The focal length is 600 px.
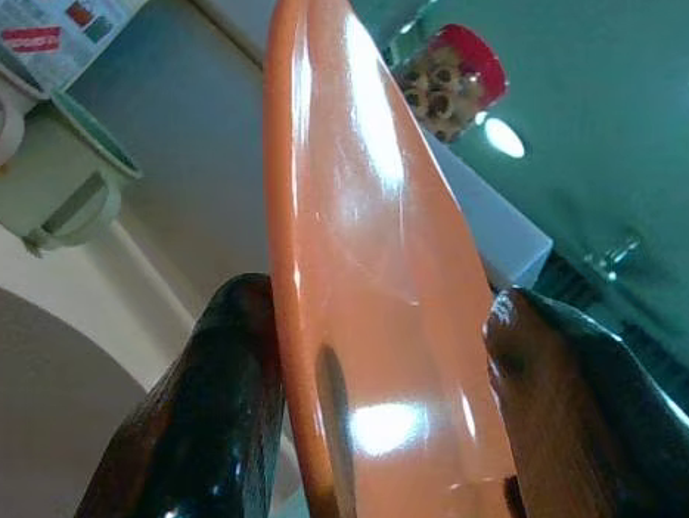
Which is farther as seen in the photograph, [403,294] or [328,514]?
[403,294]

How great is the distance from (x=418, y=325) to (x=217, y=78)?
36.3cm

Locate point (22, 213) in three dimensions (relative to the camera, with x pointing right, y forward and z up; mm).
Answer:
(-198, 365, 28)

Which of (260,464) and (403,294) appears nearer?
(260,464)

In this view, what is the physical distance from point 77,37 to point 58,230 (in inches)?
6.00

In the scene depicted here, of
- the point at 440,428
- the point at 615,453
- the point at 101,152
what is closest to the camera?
the point at 615,453

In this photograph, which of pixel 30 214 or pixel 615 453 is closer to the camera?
pixel 615 453

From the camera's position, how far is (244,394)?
6.7 cm

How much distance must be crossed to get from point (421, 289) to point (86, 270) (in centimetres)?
32.3

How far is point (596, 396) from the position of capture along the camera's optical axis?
0.069 metres

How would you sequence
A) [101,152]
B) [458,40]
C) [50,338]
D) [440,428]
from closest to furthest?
[440,428], [50,338], [101,152], [458,40]

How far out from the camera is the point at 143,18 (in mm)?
493

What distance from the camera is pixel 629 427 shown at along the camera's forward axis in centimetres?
6.4

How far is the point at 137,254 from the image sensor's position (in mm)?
446

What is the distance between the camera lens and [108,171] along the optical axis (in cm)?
38.0

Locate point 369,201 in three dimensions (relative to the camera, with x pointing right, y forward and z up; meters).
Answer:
(0.006, 0.150, 0.014)

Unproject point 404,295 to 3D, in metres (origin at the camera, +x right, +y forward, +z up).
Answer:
(0.016, 0.161, -0.010)

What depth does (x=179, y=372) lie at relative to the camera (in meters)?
0.070

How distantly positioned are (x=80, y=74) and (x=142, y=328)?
203 mm

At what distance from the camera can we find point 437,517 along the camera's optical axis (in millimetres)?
134

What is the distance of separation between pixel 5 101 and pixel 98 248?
151mm

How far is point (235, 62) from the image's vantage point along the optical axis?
468mm

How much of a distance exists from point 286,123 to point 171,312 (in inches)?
14.55
